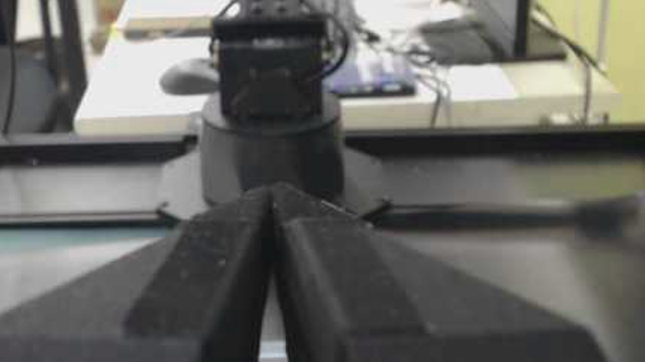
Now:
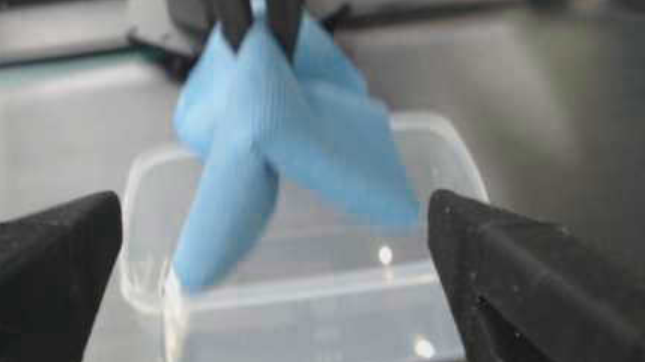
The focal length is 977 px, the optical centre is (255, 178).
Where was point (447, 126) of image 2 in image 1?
hidden
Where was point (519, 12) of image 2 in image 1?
[568, 231]
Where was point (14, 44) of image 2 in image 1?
[39, 204]
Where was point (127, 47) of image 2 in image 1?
[155, 221]
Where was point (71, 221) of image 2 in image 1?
on the gripper
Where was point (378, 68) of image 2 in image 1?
hidden
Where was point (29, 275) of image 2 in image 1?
on the gripper
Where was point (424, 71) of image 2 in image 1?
hidden
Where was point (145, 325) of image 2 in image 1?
out of view
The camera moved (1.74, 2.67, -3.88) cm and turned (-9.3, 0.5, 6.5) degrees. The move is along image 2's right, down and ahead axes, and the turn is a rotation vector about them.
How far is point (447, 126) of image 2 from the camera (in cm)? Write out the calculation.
In image 1: hidden, so can't triangulate
Depth: about 57.0 cm
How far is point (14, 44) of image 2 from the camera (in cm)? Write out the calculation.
In image 1: (39, 204)
Lens distortion: small
With the camera's turn undone = (39, 204) rotated by (9.3, -0.5, -6.5) degrees = (24, 70)
Shift in y = 70 - 44 = 26 px
Pixels from centre = 70 - 178 = -108 px
Depth = (focal length * move down - pixels from centre * move ahead) / shift = (977 * 2.67 - (-108) * (-3.88)) / 26 = (2608.59 - 419.04) / 26 = 2189.55 / 26 = 84.2 cm
